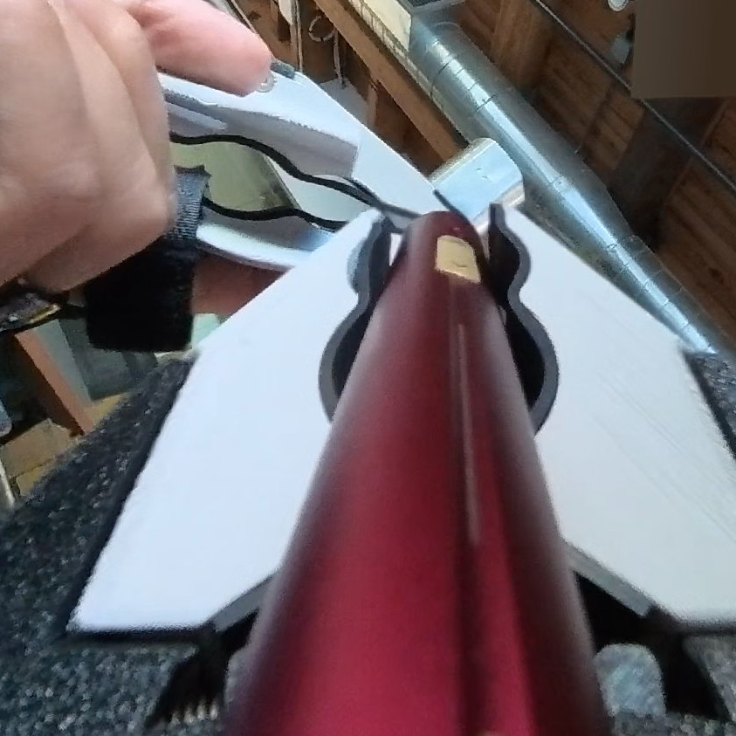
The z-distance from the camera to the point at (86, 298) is 16.5cm.
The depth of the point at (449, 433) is 6.8cm.
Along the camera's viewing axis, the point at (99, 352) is 274.2cm out.
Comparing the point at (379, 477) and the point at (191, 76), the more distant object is the point at (191, 76).
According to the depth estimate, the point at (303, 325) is 10.1cm from the camera.
